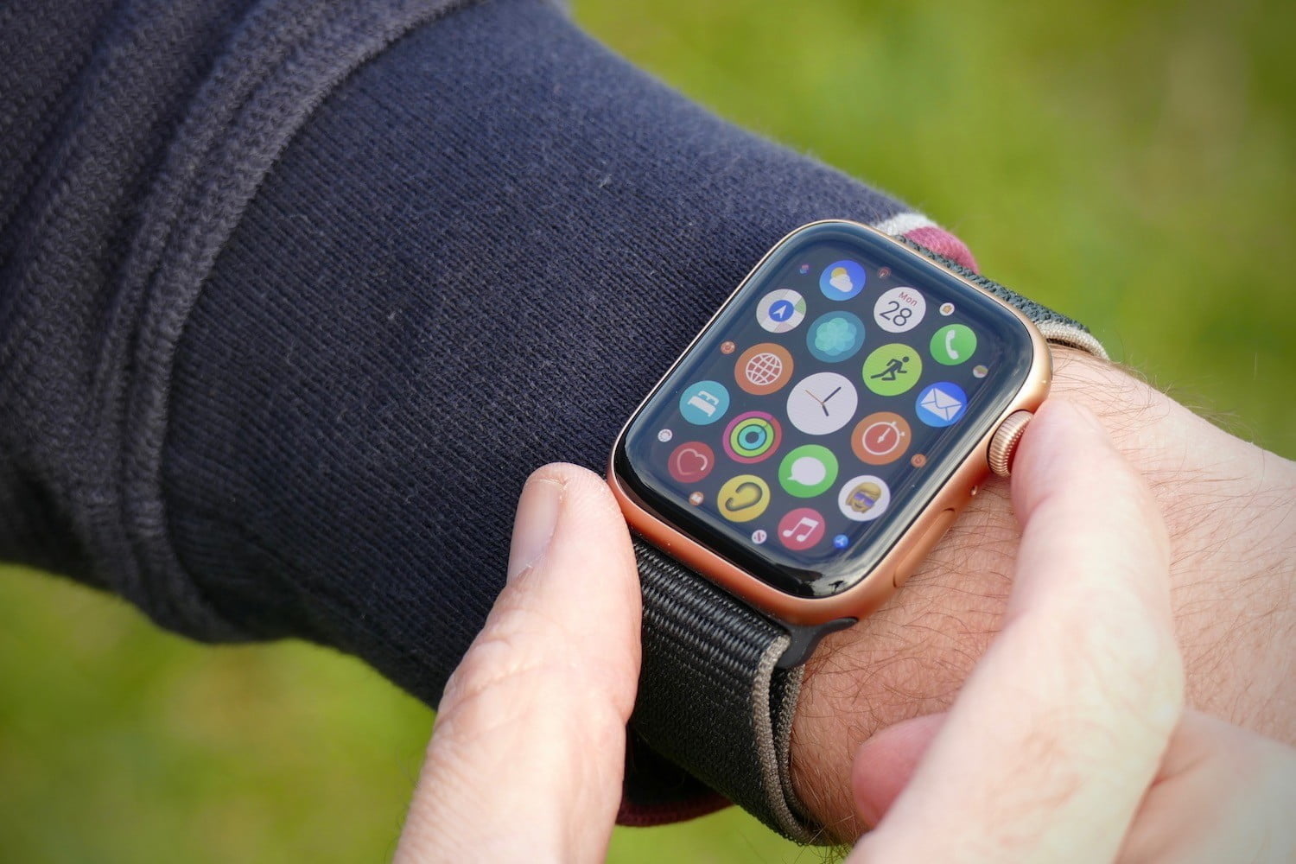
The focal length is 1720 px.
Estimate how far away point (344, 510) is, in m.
0.254
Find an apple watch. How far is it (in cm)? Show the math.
Location: (810, 479)
Opposite edges: (660, 749), (930, 251)
Span in pixels = sqrt((930 - 660)^2 + (749 - 251)^2) = 566 px
Physical span: about 7.8 cm
Depth = focal length * physical span / span in pixels = 1720 * 7.8 / 566 = 23.7 cm
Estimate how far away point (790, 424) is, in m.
0.242
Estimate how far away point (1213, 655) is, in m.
0.226
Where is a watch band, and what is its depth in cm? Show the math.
Location: (743, 651)
Opposite edges: (634, 781), (997, 284)
Span in pixels = sqrt((997 - 634)^2 + (781 - 284)^2) = 615 px
Physical span: about 8.4 cm
Depth = focal length * physical span / span in pixels = 1720 * 8.4 / 615 = 23.5 cm
